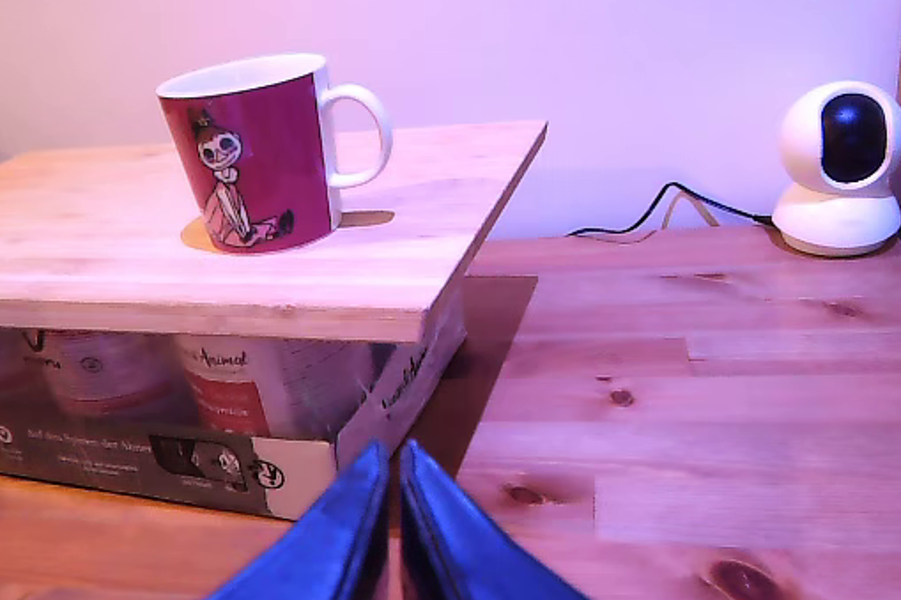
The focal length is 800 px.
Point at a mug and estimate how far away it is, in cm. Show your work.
Pixel: (248, 121)
Endpoints: (189, 177), (385, 112)
Size in pixels = √((385 - 189)² + (177 - 112)²) = 206 px
Real size ≈ 10.1 cm
Depth = focal length × real size / size in pixels = 800 × 10.1 / 206 = 39.2 cm
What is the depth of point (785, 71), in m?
0.617
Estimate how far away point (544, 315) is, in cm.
59.3
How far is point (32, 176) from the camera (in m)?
0.635
